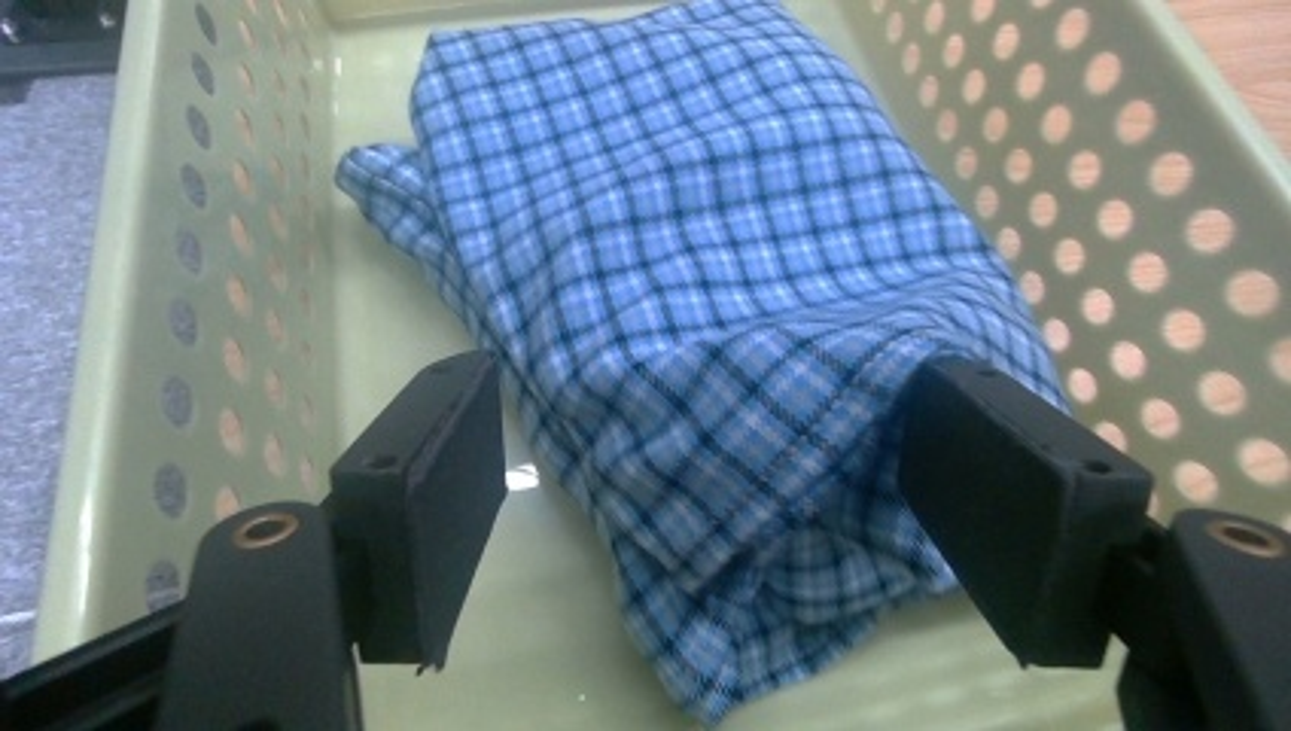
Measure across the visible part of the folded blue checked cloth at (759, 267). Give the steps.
True size ≈ 11.9 cm
Edges: (525, 421), (920, 162)
Size in the image = √((920 - 525)² + (421 - 162)²) = 472 px
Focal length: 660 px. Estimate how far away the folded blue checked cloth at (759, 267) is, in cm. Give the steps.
Depth = focal length × true size / size in the image = 660 × 11.9 / 472 = 16.6 cm
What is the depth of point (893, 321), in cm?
13.0
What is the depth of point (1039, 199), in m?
0.176
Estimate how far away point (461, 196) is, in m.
0.169
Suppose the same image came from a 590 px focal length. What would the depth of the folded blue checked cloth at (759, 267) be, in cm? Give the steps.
Depth = focal length × true size / size in the image = 590 × 11.9 / 472 = 14.9 cm
